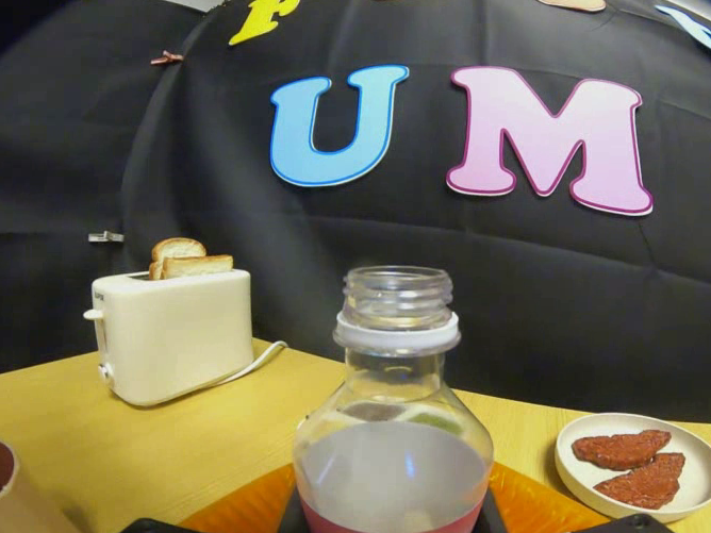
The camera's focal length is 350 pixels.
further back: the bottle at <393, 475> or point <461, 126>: point <461, 126>
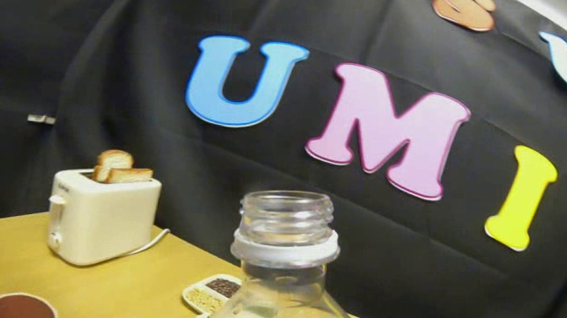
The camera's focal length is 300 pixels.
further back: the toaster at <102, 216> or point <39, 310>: the toaster at <102, 216>
